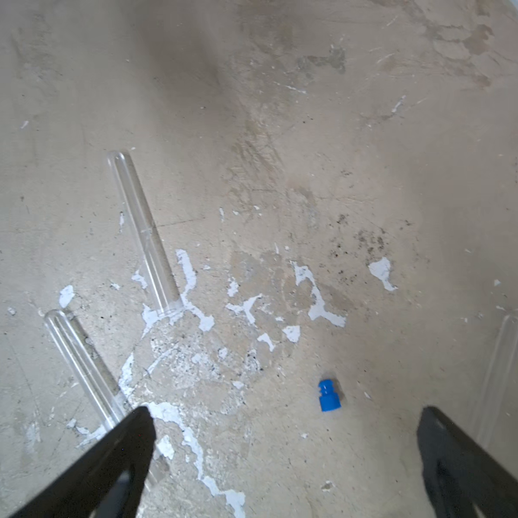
1. A list of the two items meant to run from right to left was accidentally written left to right. Which item heads that mistaken list, the bare tube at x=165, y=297 or the blue stopper?
[a] the blue stopper
[b] the bare tube
b
2. If the camera image is displayed rotated a half-turn, which side, left or right, would the blue stopper be on relative to the bare tube?
[a] left
[b] right
a
3. After turning the picture upside down, would the blue stopper end up nearer the top edge than the bare tube?
[a] no
[b] yes
b
4. Sorting the blue stopper and the bare tube by pixel row counted from the top, largest first, which ends up first in the list: the blue stopper or the bare tube?
[a] the blue stopper
[b] the bare tube
a
